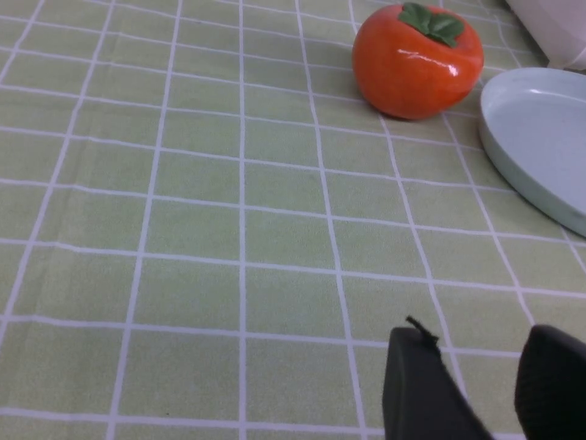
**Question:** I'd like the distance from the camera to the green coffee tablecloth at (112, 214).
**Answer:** 25.7 cm

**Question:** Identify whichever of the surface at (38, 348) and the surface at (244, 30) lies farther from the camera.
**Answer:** the surface at (244, 30)

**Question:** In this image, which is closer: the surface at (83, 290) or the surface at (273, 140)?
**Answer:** the surface at (83, 290)

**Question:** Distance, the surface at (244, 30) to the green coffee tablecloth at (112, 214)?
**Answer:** 21.4 cm

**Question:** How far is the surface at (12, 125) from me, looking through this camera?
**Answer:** 28.4 cm

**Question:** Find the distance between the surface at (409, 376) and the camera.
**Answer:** 9.5 cm

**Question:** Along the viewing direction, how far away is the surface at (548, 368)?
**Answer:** 10.4 cm

